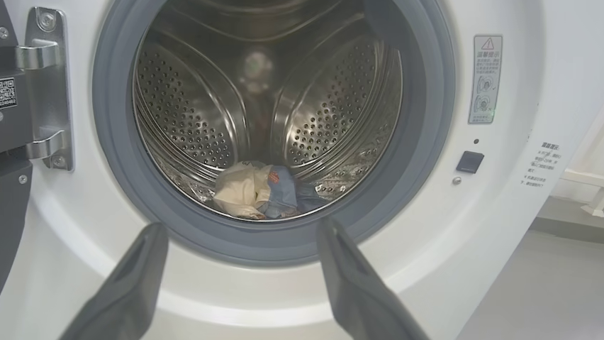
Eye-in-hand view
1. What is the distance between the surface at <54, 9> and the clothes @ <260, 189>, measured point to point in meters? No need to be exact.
0.33 meters.
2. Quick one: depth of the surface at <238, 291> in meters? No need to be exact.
0.41 meters.
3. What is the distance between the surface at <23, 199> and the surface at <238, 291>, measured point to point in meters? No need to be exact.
0.25 meters.
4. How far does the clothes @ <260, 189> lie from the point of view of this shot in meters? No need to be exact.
0.51 meters.
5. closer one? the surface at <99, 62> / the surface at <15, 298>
The surface at <99, 62>.
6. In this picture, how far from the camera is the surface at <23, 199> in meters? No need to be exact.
0.26 meters.
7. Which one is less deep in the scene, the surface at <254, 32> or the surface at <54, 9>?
The surface at <54, 9>.
